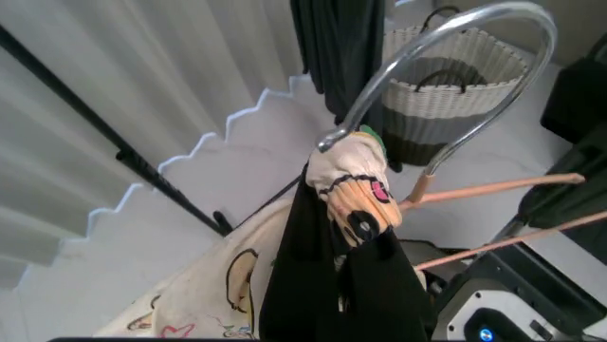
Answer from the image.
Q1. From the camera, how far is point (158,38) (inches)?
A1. 43.3 inches

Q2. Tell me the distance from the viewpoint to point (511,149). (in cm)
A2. 128.5 centimeters

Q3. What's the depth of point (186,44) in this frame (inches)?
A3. 46.3 inches

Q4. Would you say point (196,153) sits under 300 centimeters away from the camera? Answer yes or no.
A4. yes

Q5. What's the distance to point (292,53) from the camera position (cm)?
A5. 152.1 centimeters

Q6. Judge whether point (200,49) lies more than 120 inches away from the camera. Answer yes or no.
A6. no

